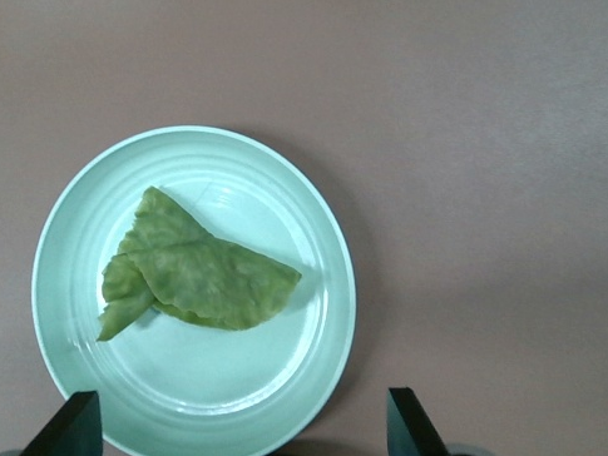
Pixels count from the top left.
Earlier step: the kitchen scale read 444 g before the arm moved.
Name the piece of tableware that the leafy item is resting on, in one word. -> Plate
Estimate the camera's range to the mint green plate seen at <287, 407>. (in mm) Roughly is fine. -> 274
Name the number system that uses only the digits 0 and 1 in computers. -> Binary
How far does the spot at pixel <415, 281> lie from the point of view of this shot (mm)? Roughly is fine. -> 281
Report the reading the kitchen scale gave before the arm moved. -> 444 g
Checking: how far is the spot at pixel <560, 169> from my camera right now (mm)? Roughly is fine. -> 268
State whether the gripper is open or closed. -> Open
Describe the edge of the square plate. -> The plate is round, not square, and it has a smooth, raised rim.
